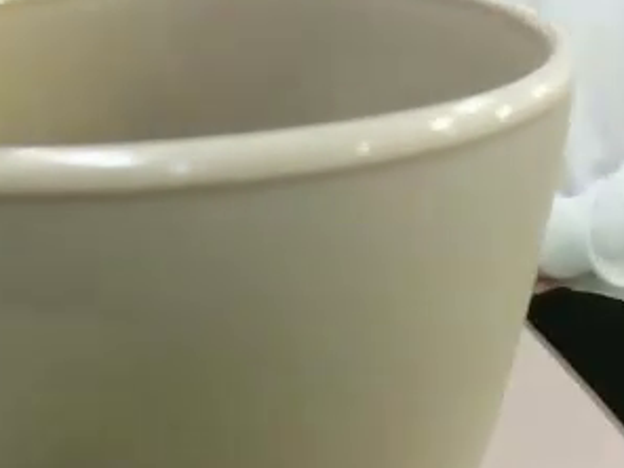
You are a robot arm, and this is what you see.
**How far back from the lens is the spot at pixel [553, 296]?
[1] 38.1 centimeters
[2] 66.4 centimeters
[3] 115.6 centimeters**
2

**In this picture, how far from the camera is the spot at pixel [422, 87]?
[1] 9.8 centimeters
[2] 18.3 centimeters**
1

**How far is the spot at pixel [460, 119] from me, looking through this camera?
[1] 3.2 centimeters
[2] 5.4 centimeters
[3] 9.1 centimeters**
2

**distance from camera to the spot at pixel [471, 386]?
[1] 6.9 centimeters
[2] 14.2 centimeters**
1

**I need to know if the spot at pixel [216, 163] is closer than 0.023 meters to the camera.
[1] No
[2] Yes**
1

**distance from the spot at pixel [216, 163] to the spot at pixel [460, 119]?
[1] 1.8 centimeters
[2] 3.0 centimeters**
1

